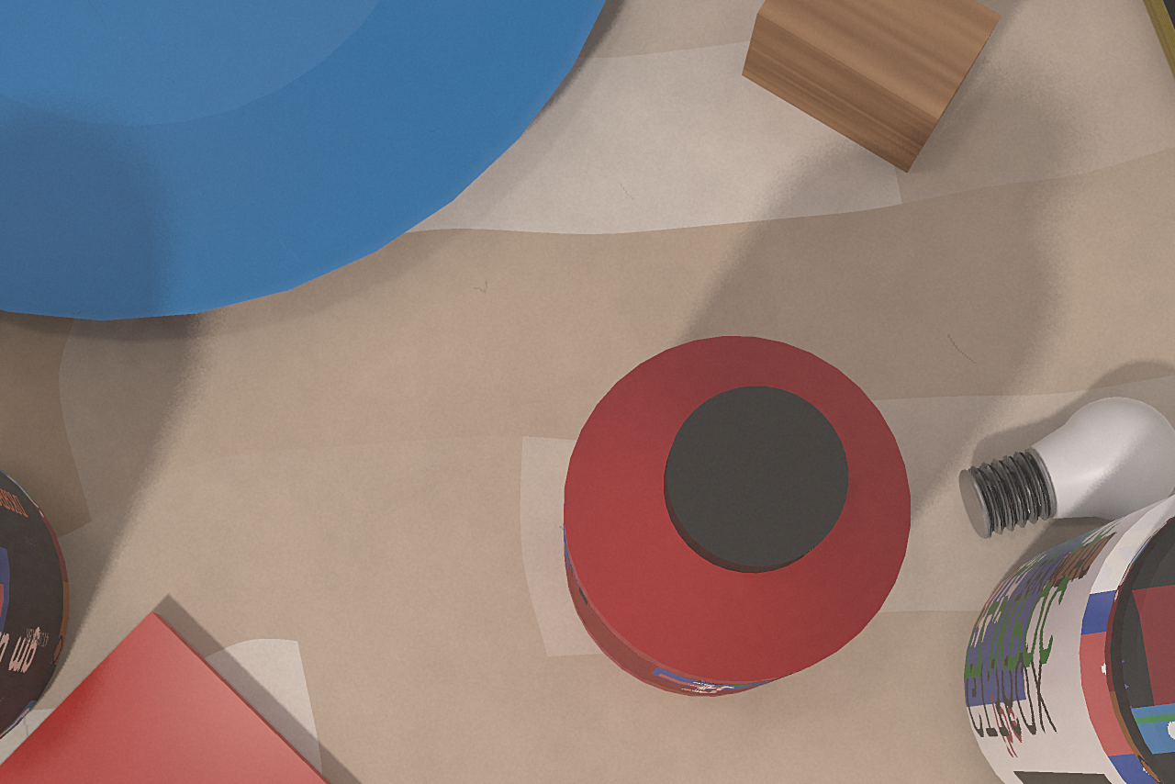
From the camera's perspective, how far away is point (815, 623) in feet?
1.223

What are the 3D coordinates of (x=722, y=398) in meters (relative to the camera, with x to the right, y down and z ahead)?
(0.022, 0.001, 0.346)

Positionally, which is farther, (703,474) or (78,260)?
(78,260)

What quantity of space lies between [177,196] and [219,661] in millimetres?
108

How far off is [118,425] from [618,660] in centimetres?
13.0

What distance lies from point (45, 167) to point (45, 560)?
9.5cm

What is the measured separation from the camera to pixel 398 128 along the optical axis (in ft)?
1.586

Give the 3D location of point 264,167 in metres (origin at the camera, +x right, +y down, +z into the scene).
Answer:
(-0.075, -0.052, 0.486)

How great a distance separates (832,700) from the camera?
476 millimetres

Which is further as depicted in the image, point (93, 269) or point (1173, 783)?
point (93, 269)

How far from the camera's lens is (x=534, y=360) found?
48.9 centimetres

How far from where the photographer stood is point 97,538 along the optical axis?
0.481m

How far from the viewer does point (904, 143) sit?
48.1 centimetres

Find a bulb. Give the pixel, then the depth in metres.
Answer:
(1077, 470), 0.462 metres

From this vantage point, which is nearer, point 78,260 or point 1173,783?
point 1173,783

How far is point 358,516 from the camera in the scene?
0.483 metres

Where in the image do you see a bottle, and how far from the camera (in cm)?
[732, 515], 34.2 cm

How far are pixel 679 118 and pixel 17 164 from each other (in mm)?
156

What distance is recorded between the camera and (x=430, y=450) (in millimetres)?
485
